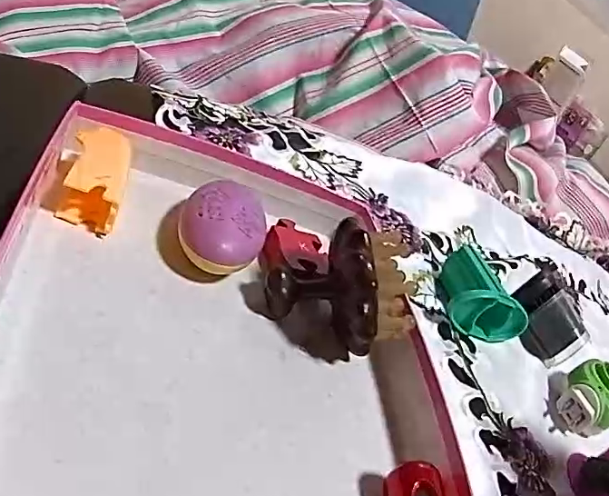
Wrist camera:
closer one (the point at (361,130), the brown comb-like massager @ (352,294)): brown comb-like massager @ (352,294)
the striped pink blanket @ (107,4) camera depth (mm): 602
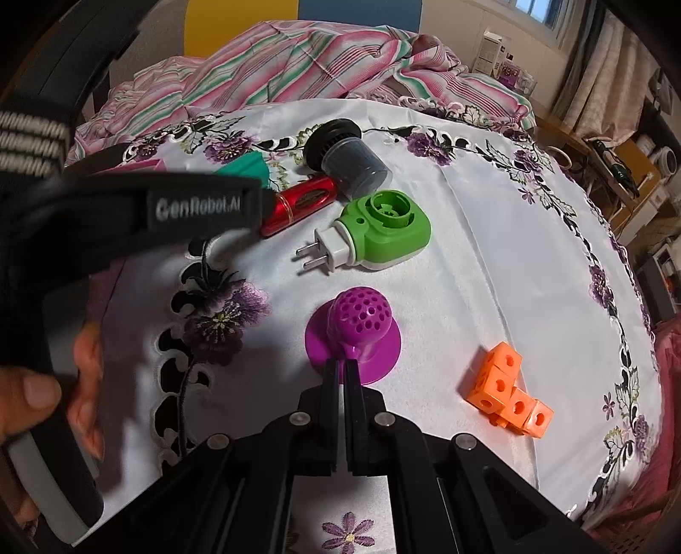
closer one (the point at (499,130), the purple knob @ (361,315)): purple knob @ (361,315)
the point at (339,522) camera depth (mm): 101
